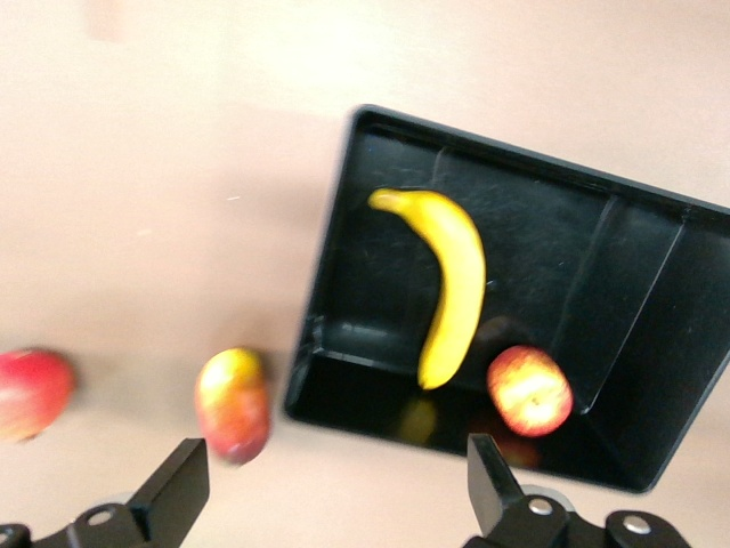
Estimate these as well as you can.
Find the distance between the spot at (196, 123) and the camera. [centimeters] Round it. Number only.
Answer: 36
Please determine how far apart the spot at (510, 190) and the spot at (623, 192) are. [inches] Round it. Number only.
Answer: 3
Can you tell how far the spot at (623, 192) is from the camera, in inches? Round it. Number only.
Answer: 14
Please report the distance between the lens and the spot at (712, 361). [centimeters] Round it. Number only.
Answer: 34
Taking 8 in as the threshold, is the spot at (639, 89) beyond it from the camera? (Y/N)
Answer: Y
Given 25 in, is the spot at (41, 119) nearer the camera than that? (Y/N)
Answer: Y
